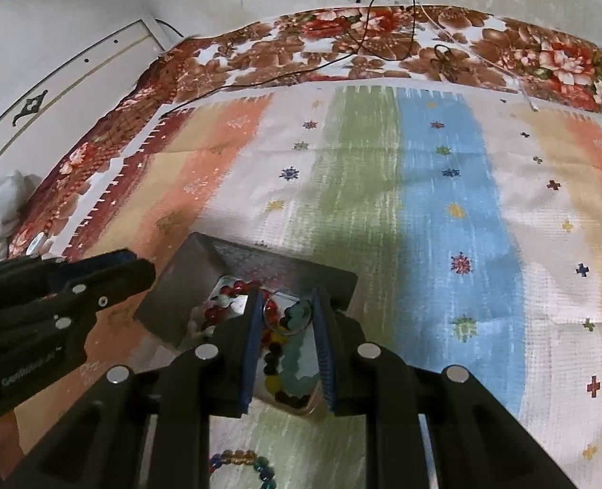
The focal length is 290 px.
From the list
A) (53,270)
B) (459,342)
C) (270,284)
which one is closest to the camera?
(53,270)

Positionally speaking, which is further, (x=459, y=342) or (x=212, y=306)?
(x=212, y=306)

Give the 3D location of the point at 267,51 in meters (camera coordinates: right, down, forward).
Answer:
(-0.083, -0.502, 0.638)

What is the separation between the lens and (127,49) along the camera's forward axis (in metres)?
0.738

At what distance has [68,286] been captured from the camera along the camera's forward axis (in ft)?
0.336

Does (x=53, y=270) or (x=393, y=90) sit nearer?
(x=53, y=270)

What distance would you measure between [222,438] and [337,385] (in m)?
0.173

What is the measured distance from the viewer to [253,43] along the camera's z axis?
69.0 cm

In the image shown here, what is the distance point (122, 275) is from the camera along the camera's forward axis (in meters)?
0.127

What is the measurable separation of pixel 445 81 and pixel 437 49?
0.170 metres

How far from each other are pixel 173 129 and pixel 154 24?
75.9 centimetres

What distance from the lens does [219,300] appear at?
254 mm

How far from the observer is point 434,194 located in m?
0.282

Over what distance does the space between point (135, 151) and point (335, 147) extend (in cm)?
40.0

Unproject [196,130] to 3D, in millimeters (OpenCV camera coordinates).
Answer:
(-190, -207, 482)

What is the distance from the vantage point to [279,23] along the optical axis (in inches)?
28.21

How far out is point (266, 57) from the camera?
62.1 centimetres

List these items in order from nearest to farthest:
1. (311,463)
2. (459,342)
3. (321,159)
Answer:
1. (311,463)
2. (459,342)
3. (321,159)

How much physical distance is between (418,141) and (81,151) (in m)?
0.750

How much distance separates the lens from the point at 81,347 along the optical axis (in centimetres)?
8.3

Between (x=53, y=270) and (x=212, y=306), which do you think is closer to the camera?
(x=53, y=270)

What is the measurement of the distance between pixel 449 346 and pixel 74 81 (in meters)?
1.094

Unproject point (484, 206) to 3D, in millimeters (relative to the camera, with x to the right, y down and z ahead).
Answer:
(193, -36, 261)
